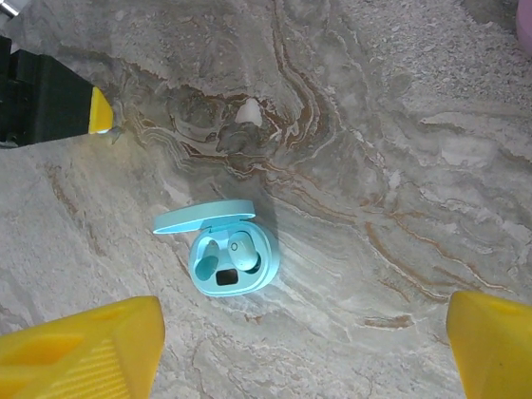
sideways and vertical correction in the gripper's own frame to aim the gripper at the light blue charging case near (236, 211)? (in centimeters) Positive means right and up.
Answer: -3.3, -2.5
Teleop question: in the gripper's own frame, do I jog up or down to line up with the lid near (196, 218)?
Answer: down
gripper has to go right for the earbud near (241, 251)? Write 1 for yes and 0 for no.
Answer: 0
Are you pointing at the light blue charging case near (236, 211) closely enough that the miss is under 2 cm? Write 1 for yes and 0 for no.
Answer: 0
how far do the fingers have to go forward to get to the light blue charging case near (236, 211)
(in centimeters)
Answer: 9.0
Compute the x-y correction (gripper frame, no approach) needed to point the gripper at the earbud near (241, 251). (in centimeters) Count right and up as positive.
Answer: -3.3, -5.4
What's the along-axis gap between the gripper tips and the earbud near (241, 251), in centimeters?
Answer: 9.5
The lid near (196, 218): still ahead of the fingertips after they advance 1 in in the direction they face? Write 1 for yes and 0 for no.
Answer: 1
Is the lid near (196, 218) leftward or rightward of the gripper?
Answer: left
